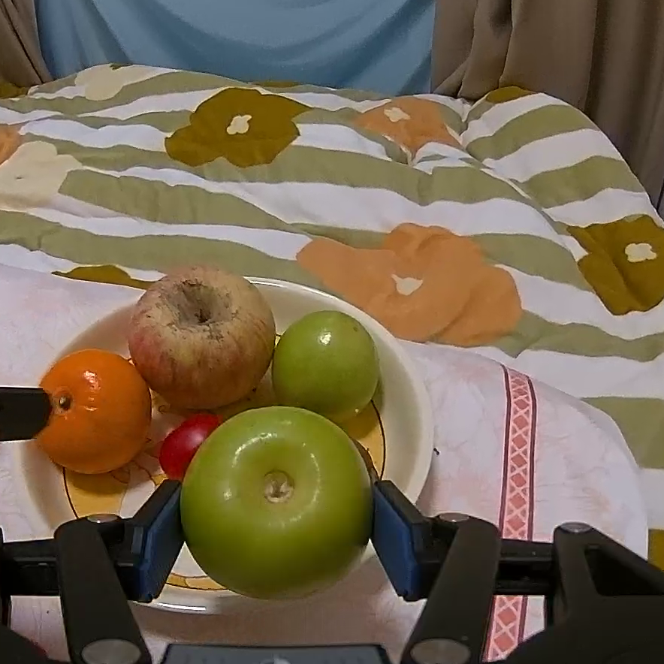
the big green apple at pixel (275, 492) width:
4.3 centimeters.
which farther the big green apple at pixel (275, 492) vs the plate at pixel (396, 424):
The plate.
